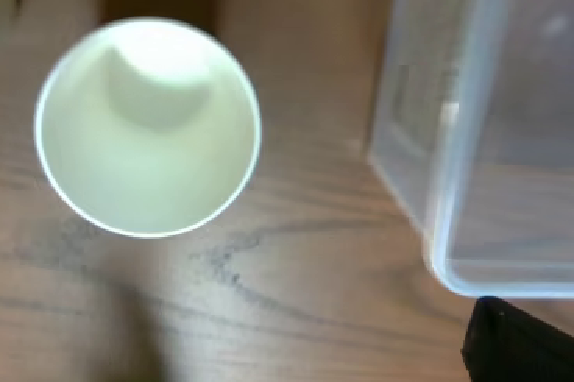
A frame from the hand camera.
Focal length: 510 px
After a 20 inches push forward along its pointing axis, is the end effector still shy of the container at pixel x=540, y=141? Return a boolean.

false

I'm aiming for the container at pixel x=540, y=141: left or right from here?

Right, as far as I can tell.

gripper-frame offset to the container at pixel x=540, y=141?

You'd move 7.1 inches to the right, 1.8 inches down and 7.1 inches forward.

